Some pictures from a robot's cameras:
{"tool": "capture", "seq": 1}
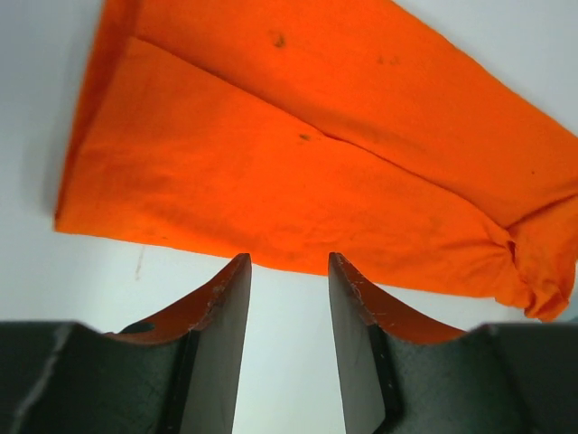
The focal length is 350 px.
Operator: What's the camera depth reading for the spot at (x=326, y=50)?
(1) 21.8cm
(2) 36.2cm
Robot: (1)
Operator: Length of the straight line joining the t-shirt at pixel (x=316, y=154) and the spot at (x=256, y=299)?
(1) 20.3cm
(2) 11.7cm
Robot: (2)
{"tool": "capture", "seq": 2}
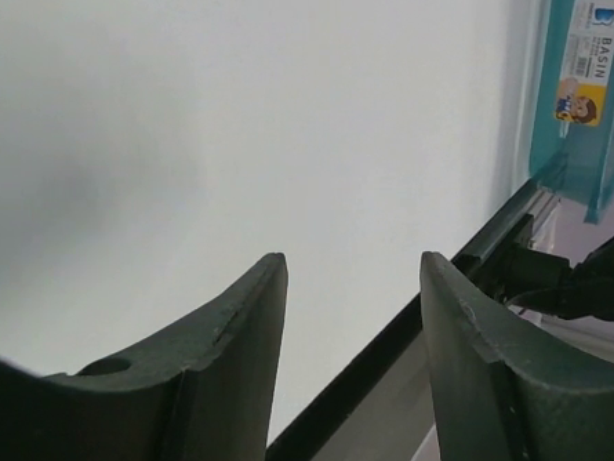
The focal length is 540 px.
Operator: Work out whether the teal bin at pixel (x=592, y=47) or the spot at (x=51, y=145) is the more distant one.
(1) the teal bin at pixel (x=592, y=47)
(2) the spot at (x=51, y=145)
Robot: (1)
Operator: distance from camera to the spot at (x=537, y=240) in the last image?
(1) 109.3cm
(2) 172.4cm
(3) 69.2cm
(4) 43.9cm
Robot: (3)
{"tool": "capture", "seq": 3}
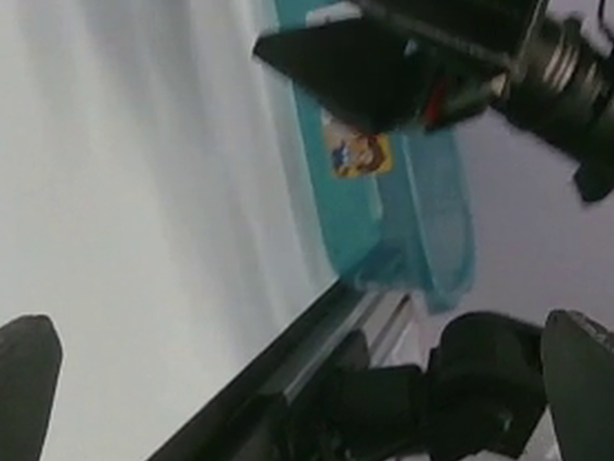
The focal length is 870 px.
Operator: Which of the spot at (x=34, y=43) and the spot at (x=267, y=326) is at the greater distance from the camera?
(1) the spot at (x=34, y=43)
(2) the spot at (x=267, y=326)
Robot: (2)
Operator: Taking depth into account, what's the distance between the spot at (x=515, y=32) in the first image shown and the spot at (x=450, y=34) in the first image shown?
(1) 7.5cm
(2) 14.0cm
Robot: (1)
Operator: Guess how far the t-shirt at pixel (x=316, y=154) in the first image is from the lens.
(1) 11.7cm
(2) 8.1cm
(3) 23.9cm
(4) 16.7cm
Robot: (3)
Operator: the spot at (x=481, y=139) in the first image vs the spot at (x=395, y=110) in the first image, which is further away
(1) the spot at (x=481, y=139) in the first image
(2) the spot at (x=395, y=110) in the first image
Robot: (1)
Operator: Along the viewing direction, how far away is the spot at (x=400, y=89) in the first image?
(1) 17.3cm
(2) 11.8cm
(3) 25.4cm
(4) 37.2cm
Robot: (3)
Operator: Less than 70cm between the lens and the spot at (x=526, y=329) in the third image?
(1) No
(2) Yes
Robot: (2)
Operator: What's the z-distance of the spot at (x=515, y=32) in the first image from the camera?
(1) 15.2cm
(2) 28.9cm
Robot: (2)
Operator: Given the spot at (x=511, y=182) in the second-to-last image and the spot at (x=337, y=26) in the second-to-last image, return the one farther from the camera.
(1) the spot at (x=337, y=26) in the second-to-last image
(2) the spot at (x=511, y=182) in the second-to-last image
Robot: (2)
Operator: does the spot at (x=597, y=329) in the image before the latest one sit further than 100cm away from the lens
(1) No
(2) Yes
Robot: (1)
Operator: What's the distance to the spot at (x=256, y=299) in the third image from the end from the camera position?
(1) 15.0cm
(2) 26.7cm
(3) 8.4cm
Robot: (2)
